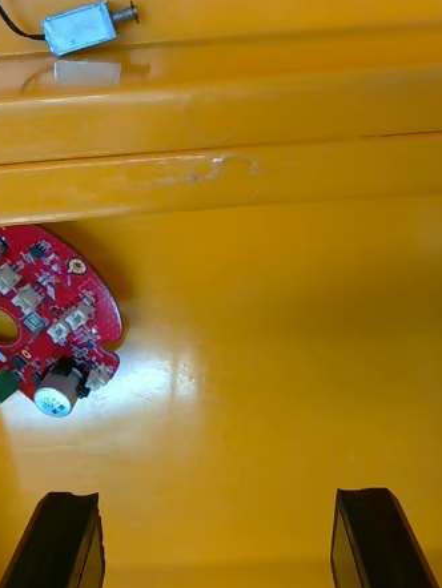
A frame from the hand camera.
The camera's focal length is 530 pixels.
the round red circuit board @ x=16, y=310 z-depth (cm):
20.4
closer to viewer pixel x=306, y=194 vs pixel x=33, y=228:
pixel x=306, y=194
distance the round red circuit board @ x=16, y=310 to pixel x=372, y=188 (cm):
14.5
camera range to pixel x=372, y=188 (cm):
12.3
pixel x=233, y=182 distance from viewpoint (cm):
12.2
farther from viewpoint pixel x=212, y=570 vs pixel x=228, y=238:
pixel x=212, y=570
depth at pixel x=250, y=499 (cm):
27.1
